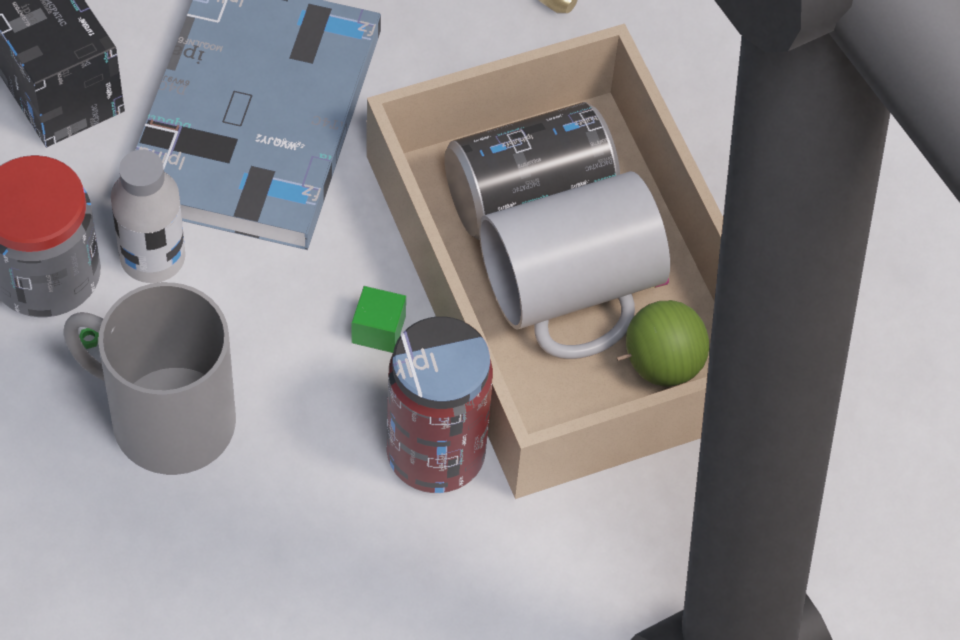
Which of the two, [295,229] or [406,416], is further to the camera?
[295,229]

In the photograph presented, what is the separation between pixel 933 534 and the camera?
5.807ft

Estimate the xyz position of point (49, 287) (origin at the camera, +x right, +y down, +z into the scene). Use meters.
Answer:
(-0.298, -0.022, 1.789)

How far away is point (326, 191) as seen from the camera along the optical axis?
6.192ft

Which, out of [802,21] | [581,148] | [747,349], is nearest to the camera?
[802,21]

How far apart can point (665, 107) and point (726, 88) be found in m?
0.118

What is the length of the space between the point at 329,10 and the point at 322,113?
3.72 inches

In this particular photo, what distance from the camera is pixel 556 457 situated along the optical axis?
1.738 m

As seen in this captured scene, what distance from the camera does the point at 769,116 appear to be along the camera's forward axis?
45.12 inches

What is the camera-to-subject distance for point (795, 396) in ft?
4.296

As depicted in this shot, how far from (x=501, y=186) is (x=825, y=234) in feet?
2.081

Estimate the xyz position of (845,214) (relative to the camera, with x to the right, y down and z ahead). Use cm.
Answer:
(16.9, -4.9, 119.4)

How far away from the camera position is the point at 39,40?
1.850 m

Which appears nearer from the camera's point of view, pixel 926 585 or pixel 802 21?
pixel 802 21

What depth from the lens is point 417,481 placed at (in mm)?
1754

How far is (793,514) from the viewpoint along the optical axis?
1.406 meters

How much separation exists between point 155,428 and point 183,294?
0.298ft
